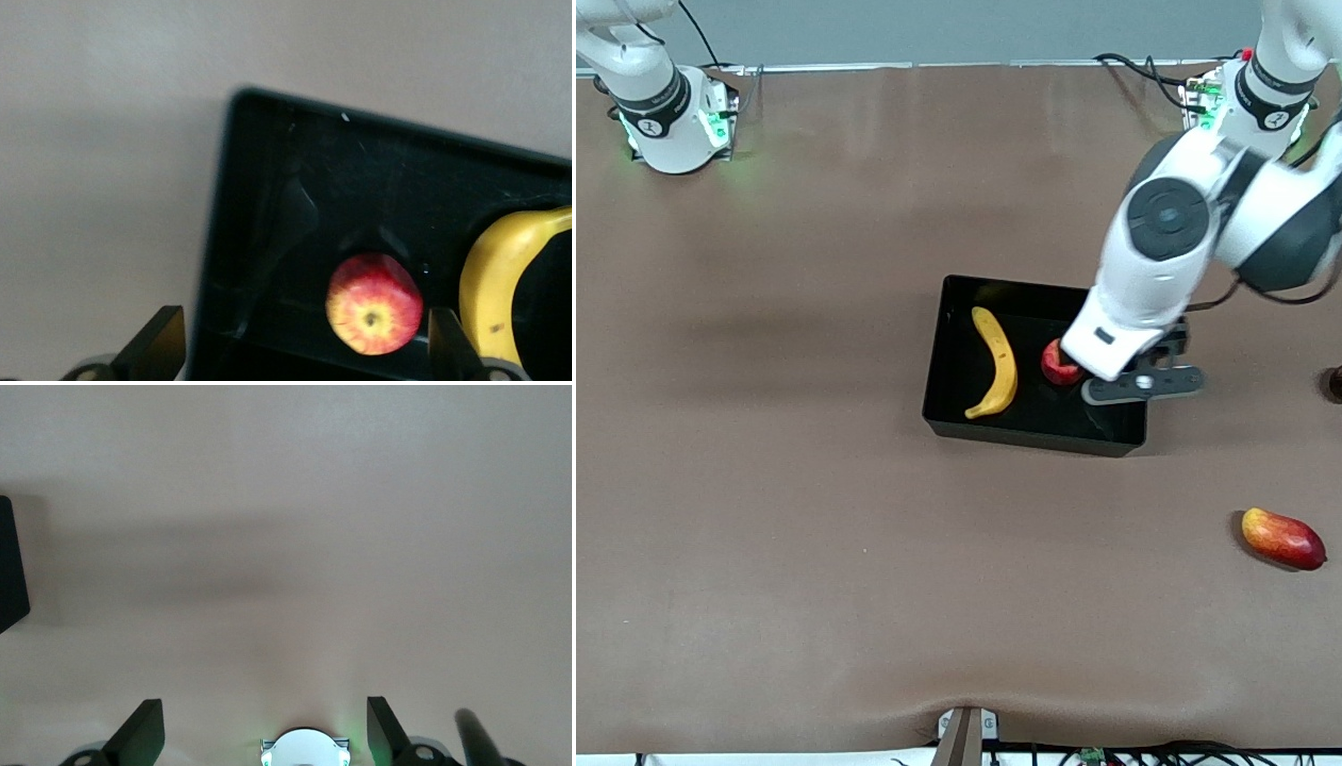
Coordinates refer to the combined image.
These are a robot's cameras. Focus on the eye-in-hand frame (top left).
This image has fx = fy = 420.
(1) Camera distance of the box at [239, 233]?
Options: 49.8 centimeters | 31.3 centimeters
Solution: 31.3 centimeters
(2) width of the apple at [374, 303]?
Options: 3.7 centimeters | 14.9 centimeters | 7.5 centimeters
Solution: 7.5 centimeters
